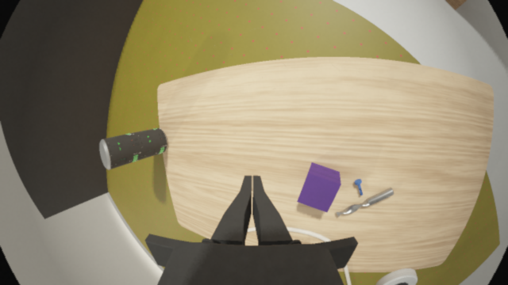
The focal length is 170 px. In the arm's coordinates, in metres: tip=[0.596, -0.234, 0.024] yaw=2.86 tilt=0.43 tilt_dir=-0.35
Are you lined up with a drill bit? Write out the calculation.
Drill bit: pixel (367, 202)
Going straight down, the gripper lands at: (283, 155)
Gap right in the picture ≈ 0.122 m
Gap up in the picture ≈ -0.046 m
Picture right, in the arm's axes = (cos(yaw), sin(yaw)) = (cos(2.86), sin(2.86)) = (-0.961, 0.278)
Picture up, in the arm's axes = (-sin(yaw), cos(yaw)) = (-0.278, -0.961)
Move = gap right × picture right + gap up × picture up = 0.122 × (-0.961, 0.278) + (-0.046) × (-0.278, -0.961) = (-0.104, 0.078) m
Target = tip + move = (0.596, -0.234) + (-0.104, 0.078) = (0.492, -0.156) m
Distance to move = √((-0.104)² + 0.078²) = 0.130 m
Lined up (within 0.02 m)? 0.130 ≥ 0.02, so no
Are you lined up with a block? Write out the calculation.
Block: pixel (320, 188)
Going straight down, the gripper lands at: (283, 155)
Gap right in the picture ≈ 0.053 m
Gap up in the picture ≈ -0.019 m
Picture right, in the arm's axes = (cos(yaw), sin(yaw)) = (cos(2.86), sin(2.86)) = (-0.961, 0.278)
Picture up, in the arm's axes = (-sin(yaw), cos(yaw)) = (-0.278, -0.961)
Move = gap right × picture right + gap up × picture up = 0.053 × (-0.961, 0.278) + (-0.019) × (-0.278, -0.961) = (-0.046, 0.033) m
Target = tip + move = (0.596, -0.234) + (-0.046, 0.033) = (0.550, -0.201) m
Distance to move = √((-0.046)² + 0.033²) = 0.057 m
Lined up (within 0.02 m)? 0.057 ≥ 0.02, so no
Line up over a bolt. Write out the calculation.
Bolt: pixel (358, 182)
Going straight down, the gripper lands at: (283, 155)
Gap right in the picture ≈ 0.101 m
Gap up in the picture ≈ -0.020 m
Picture right, in the arm's axes = (cos(yaw), sin(yaw)) = (cos(2.86), sin(2.86)) = (-0.961, 0.278)
Picture up, in the arm's axes = (-sin(yaw), cos(yaw)) = (-0.278, -0.961)
Move = gap right × picture right + gap up × picture up = 0.101 × (-0.961, 0.278) + (-0.020) × (-0.278, -0.961) = (-0.092, 0.047) m
Target = tip + move = (0.596, -0.234) + (-0.092, 0.047) = (0.504, -0.187) m
Distance to move = √((-0.092)² + 0.047²) = 0.103 m
Lined up already (within 0.02 m)? 0.103 ≥ 0.02, so no
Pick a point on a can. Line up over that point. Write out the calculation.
Can: pixel (132, 147)
Going straight down, the gripper lands at: (283, 155)
Gap right in the picture ≈ -0.231 m
Gap up in the picture ≈ 0.000 m
Picture right, in the arm's axes = (cos(yaw), sin(yaw)) = (cos(2.86), sin(2.86)) = (-0.961, 0.278)
Picture up, in the arm's axes = (-sin(yaw), cos(yaw)) = (-0.278, -0.961)
Move = gap right × picture right + gap up × picture up = -0.231 × (-0.961, 0.278) + 0.000 × (-0.278, -0.961) = (0.222, -0.064) m
Target = tip + move = (0.596, -0.234) + (0.222, -0.064) = (0.818, -0.298) m
Distance to move = √(0.222² + (-0.064)²) = 0.231 m
Lined up already (within 0.02 m)? 0.231 ≥ 0.02, so no
